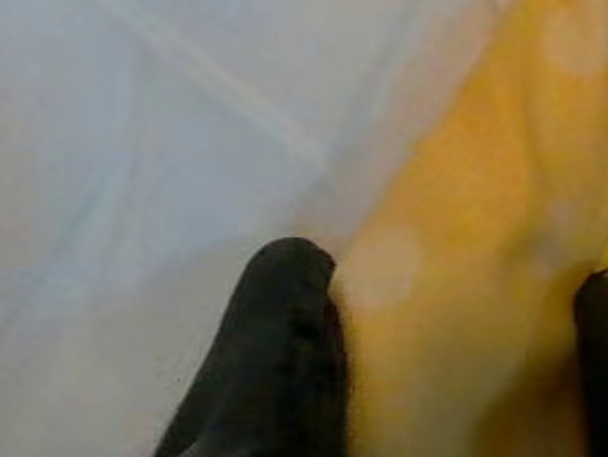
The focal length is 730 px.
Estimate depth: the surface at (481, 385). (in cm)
7.7cm.

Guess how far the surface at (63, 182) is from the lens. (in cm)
It's 10.5cm away.

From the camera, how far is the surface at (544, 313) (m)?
Approximately 0.084m.

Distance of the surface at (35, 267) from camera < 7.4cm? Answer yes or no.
no

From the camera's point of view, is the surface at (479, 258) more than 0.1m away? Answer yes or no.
no

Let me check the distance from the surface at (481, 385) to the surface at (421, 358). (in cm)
Around 0.7cm.

